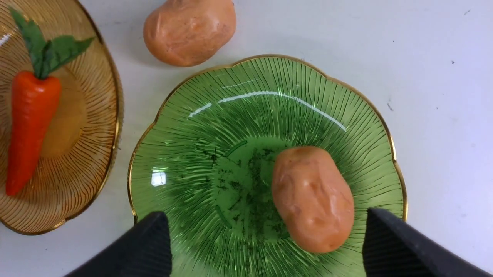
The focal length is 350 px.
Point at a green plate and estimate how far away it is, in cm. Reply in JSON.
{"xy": [259, 106], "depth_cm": 34.9}
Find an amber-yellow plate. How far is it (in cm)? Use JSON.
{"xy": [59, 193], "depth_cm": 37.2}
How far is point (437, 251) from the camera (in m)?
0.09
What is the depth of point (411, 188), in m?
0.34
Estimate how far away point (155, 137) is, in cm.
34.0
